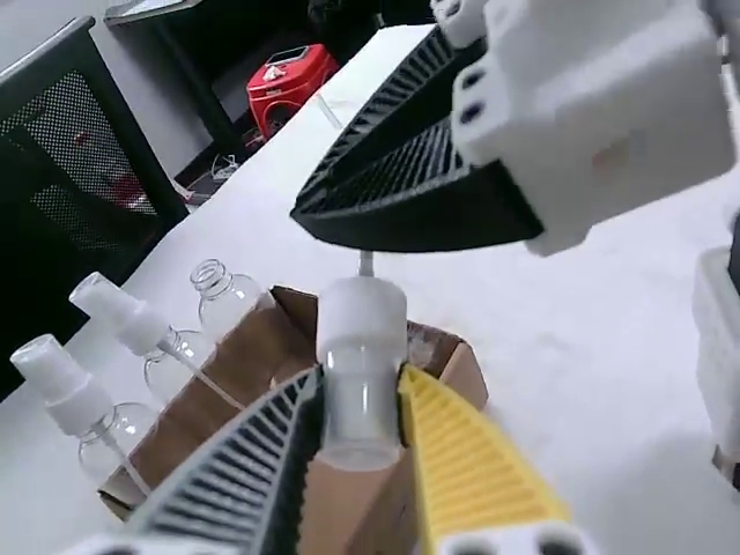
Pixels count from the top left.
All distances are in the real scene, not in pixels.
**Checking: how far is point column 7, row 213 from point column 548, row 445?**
~55.1 centimetres

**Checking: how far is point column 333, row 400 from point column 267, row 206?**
~45.4 centimetres

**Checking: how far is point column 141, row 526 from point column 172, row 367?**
~20.7 centimetres

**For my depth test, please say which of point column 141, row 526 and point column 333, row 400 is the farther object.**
point column 333, row 400

